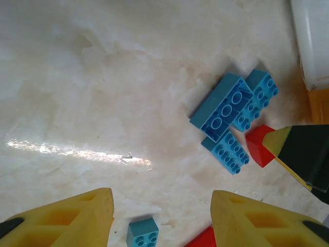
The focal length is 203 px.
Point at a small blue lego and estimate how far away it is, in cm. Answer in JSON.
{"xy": [142, 233], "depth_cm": 22.9}
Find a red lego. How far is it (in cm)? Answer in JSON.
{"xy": [203, 239], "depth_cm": 30.9}
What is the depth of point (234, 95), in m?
0.20
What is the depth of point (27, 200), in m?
0.17
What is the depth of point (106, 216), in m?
0.08
